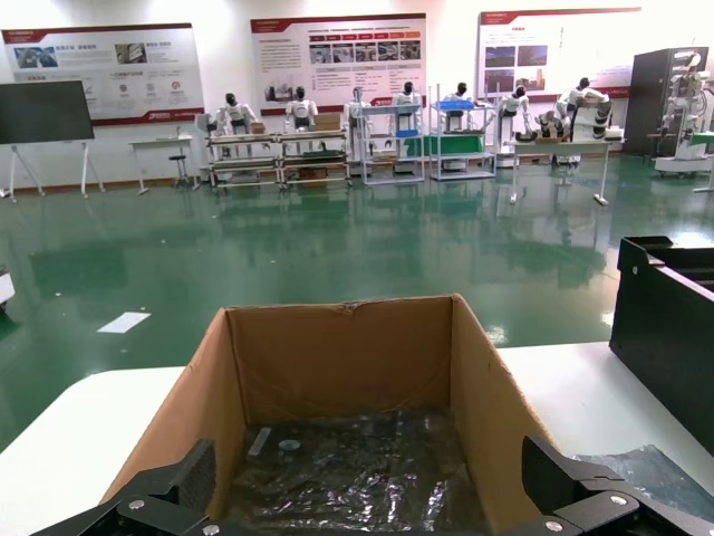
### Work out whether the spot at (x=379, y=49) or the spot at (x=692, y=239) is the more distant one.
the spot at (x=379, y=49)

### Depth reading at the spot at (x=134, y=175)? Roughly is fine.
21 feet

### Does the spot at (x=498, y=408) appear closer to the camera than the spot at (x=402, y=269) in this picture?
yes

